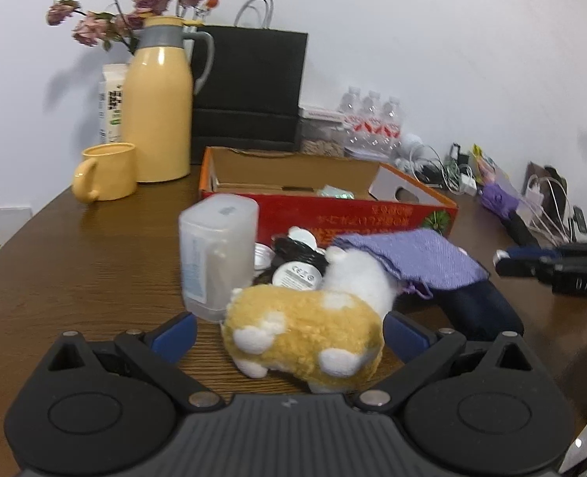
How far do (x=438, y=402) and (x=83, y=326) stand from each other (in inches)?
9.42

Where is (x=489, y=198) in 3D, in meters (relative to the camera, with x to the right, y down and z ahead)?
(0.527, -0.110, 0.653)

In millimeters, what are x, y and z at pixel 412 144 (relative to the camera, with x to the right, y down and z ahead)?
(337, -267, 753)

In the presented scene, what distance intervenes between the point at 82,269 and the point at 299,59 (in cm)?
57.5

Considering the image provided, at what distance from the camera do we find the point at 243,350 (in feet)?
0.515

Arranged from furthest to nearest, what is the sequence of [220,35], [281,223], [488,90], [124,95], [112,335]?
[488,90] → [220,35] → [124,95] → [281,223] → [112,335]

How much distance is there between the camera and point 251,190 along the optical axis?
0.494 m

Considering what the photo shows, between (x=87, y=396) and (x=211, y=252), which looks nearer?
(x=87, y=396)

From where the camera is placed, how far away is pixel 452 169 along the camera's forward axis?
811mm

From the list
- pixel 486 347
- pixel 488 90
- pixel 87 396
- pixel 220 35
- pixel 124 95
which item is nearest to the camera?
pixel 87 396

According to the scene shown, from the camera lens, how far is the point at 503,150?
2.927 feet

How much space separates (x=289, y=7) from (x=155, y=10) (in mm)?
355

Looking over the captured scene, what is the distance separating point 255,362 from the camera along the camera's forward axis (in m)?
0.166

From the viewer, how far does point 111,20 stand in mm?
403

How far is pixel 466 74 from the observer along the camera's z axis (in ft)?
2.402

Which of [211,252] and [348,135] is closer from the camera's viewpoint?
[211,252]

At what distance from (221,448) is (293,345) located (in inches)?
4.57

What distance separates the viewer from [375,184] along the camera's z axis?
1.807ft

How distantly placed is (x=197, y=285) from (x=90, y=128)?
71.7cm

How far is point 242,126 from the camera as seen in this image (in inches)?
23.93

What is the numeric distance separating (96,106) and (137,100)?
0.339 m

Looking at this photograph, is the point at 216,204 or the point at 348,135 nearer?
the point at 216,204

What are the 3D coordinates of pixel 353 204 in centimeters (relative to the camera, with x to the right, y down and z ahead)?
(6.3, -3.7, 30.6)
